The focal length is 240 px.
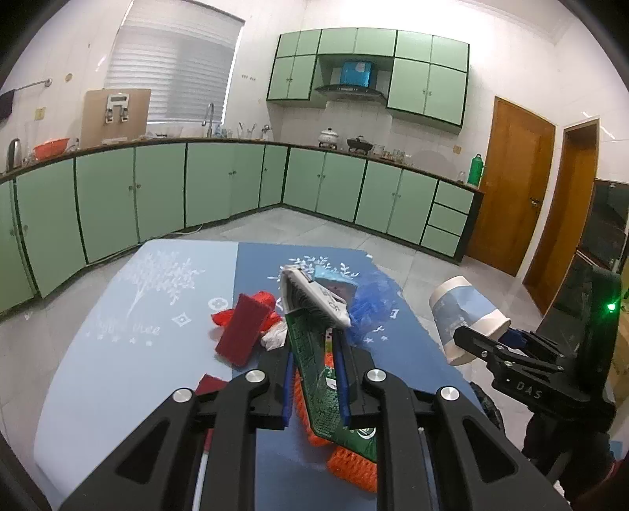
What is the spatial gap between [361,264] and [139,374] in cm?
50.6

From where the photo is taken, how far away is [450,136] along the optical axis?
2.094 m

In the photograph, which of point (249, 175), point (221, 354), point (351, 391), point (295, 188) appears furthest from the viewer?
point (295, 188)

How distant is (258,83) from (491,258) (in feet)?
11.578

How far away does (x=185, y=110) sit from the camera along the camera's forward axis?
5.543ft

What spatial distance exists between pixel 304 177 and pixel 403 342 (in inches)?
98.80

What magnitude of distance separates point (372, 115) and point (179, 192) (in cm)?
229.9

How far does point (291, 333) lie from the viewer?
0.093 m

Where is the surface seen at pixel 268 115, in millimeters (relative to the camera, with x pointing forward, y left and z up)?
(2665, 609, 1994)

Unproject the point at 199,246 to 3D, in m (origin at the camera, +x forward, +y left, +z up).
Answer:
(0.524, 0.273, 0.050)

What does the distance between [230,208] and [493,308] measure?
7.344 feet

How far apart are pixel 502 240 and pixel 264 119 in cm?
329.9

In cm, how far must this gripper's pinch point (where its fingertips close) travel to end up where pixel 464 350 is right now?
14.6

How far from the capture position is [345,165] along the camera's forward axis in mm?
2308

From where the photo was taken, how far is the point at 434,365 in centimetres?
30.6

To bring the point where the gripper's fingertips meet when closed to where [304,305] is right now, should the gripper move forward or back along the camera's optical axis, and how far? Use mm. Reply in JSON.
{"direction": "back", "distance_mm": 30}

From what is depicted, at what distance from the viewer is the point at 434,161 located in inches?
90.34

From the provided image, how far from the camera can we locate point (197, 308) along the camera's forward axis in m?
0.344

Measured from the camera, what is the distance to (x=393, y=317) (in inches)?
15.60

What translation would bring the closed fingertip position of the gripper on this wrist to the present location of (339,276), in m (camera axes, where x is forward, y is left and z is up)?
(0.140, -0.029, 0.024)

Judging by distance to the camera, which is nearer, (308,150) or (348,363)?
(348,363)

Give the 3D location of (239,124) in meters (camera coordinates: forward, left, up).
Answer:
(2.340, 0.876, 1.652)

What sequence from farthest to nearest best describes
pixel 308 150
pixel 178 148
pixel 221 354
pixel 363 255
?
pixel 308 150
pixel 178 148
pixel 363 255
pixel 221 354

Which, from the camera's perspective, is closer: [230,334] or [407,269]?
[230,334]

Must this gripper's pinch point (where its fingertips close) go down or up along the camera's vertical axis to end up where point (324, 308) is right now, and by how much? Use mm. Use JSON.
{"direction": "up", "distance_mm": 18}

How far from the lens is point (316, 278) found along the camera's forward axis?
0.841 feet

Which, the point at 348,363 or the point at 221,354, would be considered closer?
the point at 348,363
